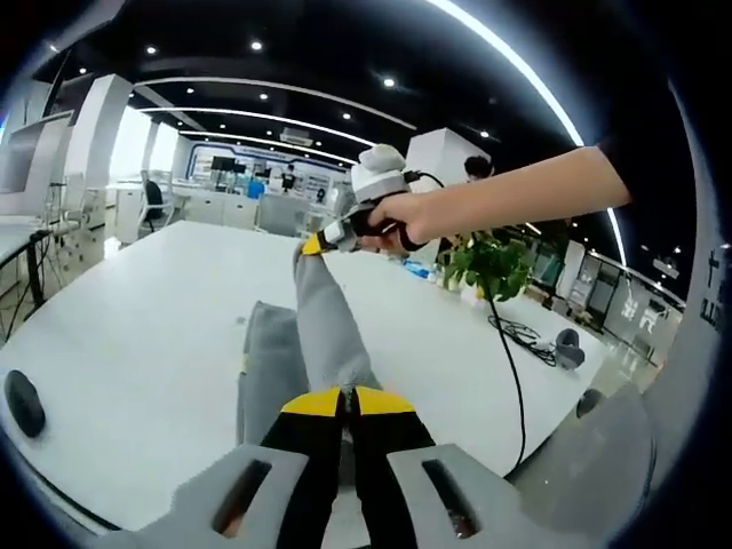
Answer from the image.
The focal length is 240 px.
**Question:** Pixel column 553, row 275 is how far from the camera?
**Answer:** The image puts pixel column 553, row 275 at a depth of 1.56 metres.

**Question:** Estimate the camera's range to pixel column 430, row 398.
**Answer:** From the lens, pixel column 430, row 398 is about 0.32 metres away.

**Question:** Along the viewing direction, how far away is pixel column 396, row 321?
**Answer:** Seen from the camera, pixel column 396, row 321 lies at a depth of 0.56 metres.

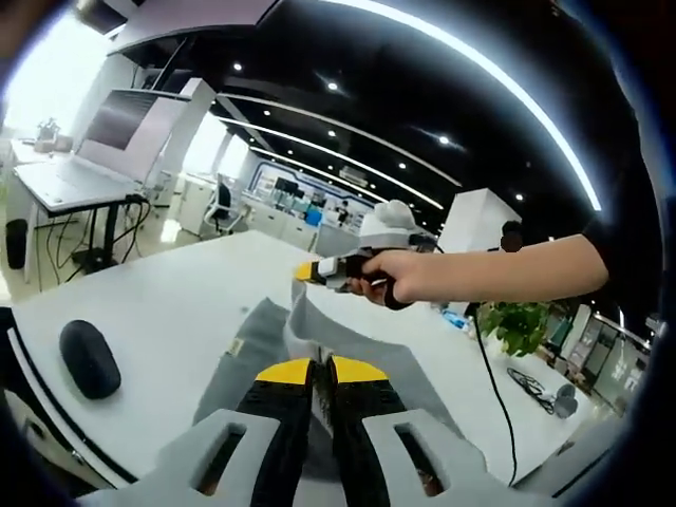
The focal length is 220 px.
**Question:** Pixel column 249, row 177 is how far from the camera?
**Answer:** The image puts pixel column 249, row 177 at a depth of 5.22 metres.

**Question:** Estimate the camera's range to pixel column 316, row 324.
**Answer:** From the lens, pixel column 316, row 324 is about 0.46 metres away.

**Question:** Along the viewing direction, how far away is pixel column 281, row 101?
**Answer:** Seen from the camera, pixel column 281, row 101 lies at a depth of 3.58 metres.

